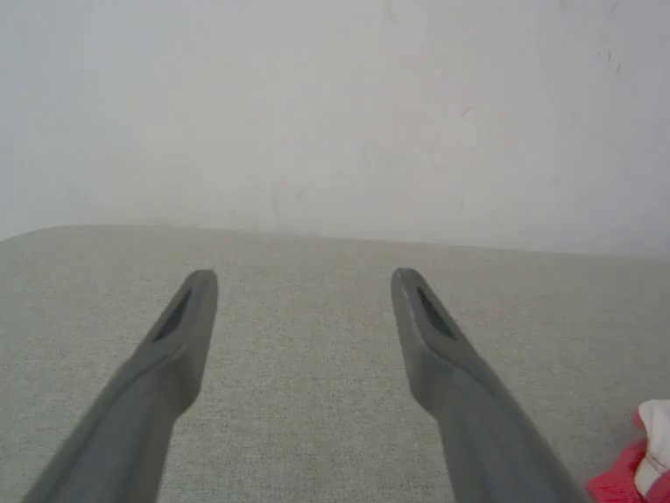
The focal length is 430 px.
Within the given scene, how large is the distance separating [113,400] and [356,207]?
0.548 m

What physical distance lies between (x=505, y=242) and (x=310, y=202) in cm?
29.7

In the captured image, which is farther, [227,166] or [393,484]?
[227,166]

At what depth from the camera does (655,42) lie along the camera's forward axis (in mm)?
502

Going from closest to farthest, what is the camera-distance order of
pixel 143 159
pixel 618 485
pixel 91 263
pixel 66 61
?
pixel 618 485
pixel 91 263
pixel 66 61
pixel 143 159

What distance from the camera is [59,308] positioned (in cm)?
32.2

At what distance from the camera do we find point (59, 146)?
53.3 cm

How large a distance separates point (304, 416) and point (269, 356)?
0.052 m

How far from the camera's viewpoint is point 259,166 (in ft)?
1.847

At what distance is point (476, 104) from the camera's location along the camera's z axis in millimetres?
533

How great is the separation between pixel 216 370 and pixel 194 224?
0.370m

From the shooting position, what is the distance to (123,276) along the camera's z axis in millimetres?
364

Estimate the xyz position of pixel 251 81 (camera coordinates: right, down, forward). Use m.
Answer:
(-0.099, -0.204, 0.502)

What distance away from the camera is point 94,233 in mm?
447

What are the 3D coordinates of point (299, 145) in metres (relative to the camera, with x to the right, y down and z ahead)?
(-0.045, -0.138, 0.549)

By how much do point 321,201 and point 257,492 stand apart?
0.425m

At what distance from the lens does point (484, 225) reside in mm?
633

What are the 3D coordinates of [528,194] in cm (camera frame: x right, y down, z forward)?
(27.1, -8.1, 60.9)

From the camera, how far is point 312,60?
493 mm

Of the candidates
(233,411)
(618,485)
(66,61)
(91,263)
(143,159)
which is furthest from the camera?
(143,159)

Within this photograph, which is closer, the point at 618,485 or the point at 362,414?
the point at 618,485

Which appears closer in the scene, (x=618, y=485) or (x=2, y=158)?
(x=618, y=485)

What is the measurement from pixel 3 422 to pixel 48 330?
78 millimetres
